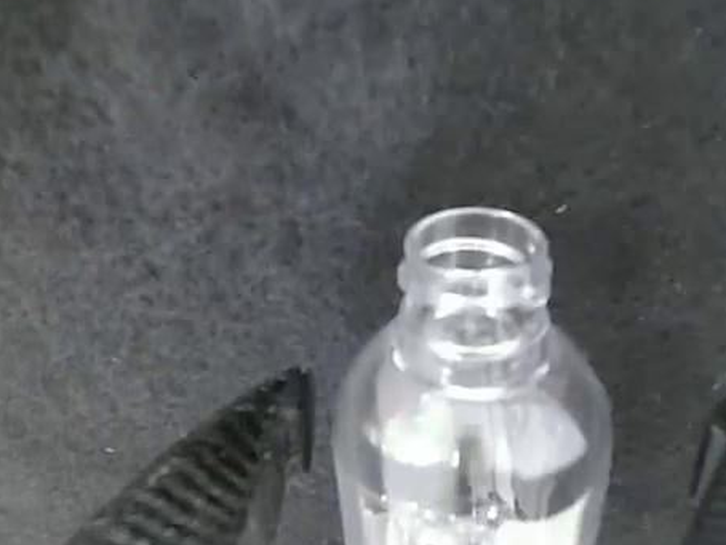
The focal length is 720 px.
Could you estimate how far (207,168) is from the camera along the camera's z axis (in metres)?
0.12

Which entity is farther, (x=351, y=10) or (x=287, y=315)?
(x=287, y=315)

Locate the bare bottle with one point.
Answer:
[475, 469]

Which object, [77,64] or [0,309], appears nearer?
[77,64]

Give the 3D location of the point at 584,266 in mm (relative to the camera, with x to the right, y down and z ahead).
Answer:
(36, -1, 117)

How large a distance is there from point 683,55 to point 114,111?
0.273 ft

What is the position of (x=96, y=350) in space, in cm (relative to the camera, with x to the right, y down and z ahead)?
(-5.2, 1.5, 14.2)

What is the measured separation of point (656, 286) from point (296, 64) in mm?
66

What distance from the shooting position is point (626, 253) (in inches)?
4.50

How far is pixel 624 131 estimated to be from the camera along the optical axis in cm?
10.5

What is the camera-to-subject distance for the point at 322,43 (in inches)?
4.11

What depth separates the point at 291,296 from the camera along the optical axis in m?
0.13

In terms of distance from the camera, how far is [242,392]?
142 millimetres

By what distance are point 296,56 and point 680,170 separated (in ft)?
0.19

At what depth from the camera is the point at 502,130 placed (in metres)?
0.11

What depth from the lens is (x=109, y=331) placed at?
0.454ft

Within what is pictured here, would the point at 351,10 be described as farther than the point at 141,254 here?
No
